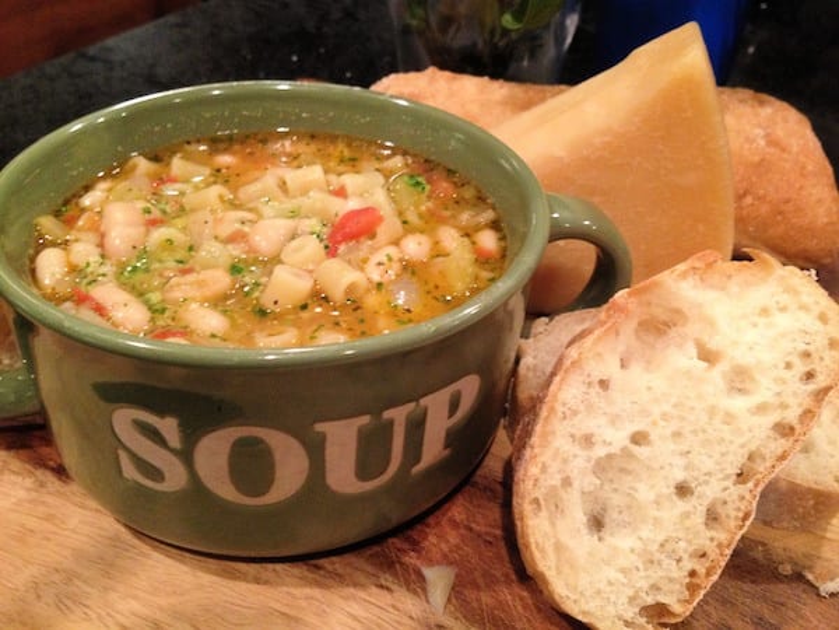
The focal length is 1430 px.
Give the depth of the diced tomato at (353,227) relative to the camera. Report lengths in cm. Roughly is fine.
35 cm
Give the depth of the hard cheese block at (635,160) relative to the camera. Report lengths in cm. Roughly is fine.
38 cm
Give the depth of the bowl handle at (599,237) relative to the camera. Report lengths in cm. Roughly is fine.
34 cm
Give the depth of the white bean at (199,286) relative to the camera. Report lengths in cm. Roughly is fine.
33 cm
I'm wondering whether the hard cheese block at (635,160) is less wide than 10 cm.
yes
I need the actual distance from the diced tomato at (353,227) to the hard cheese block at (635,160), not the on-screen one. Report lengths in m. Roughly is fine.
0.08 m
